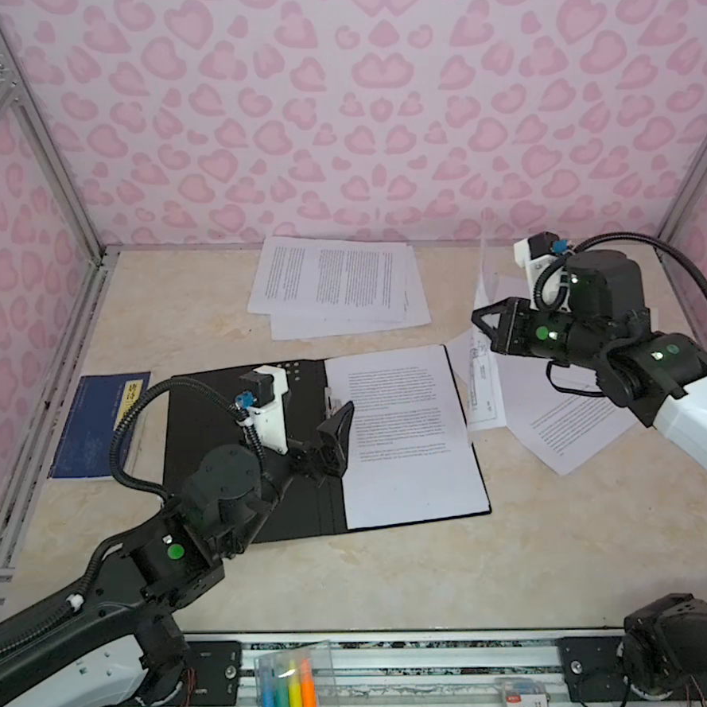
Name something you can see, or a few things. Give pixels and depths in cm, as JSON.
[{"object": "top back text sheet", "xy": [292, 277], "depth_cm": 118.0}]
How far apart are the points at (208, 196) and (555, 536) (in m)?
0.849
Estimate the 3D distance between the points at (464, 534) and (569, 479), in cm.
19.0
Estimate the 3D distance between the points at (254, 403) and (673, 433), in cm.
39.7
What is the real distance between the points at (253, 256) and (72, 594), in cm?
79.1
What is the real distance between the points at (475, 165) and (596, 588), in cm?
72.8
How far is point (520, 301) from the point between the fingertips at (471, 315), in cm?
11.2
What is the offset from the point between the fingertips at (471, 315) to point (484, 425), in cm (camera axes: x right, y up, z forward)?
0.8, -13.6, -3.6
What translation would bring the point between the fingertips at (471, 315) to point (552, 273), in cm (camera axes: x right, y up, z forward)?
6.5, 5.0, -11.7
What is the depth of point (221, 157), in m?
1.109
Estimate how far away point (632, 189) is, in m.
1.169
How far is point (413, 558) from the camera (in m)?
0.843
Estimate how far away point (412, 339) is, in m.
1.086
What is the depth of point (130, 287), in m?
1.184
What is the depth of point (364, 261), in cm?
120.4
